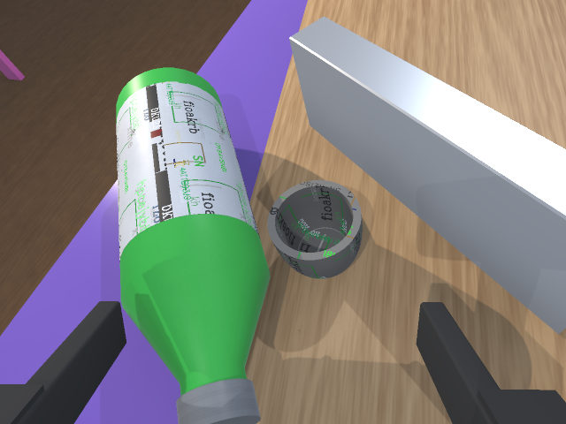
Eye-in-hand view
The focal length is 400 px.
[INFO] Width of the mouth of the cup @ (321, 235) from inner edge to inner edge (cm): 3.8
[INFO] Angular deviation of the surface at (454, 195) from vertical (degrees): 0
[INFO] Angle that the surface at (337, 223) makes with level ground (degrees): 71
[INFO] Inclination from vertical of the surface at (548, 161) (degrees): 90
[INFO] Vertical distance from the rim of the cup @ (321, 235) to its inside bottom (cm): 3.2
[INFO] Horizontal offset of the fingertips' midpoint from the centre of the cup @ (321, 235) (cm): 5.9
